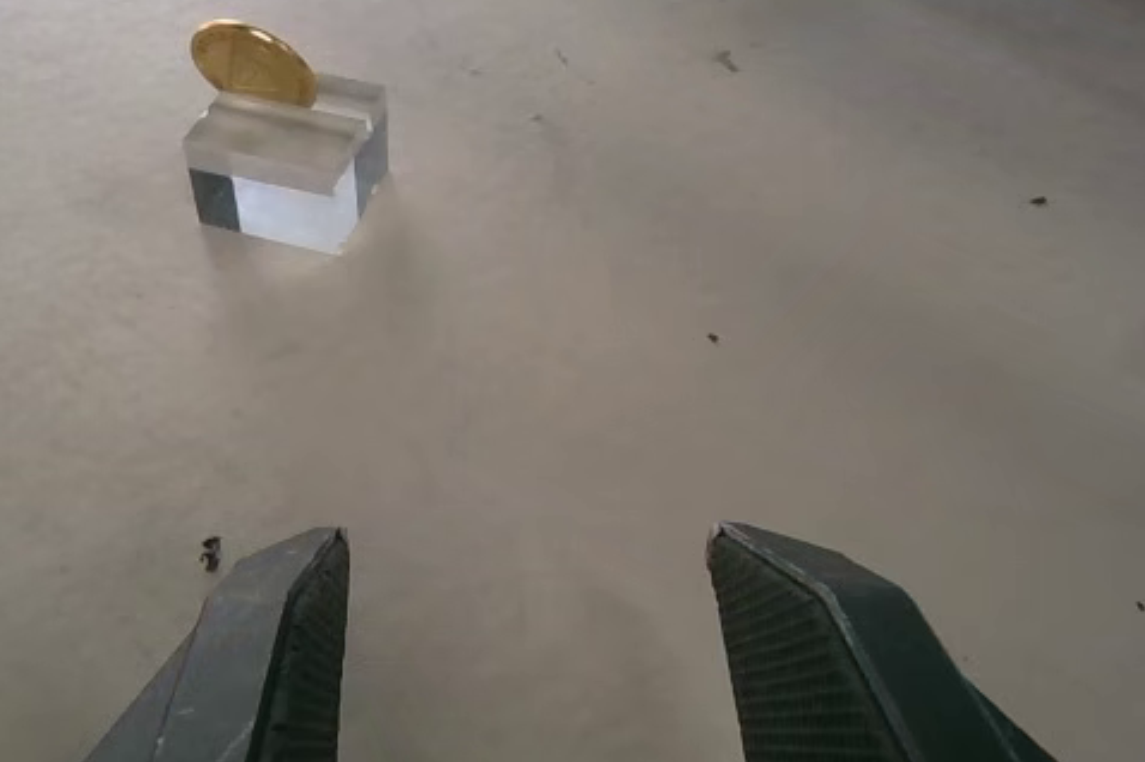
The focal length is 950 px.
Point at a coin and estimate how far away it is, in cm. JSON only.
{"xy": [238, 56], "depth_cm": 16.3}
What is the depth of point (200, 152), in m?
0.168
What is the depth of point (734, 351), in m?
0.169
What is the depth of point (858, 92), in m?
0.219
